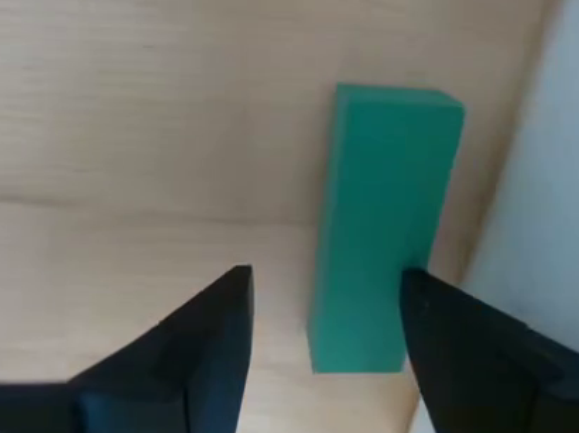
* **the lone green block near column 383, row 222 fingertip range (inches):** 0.7
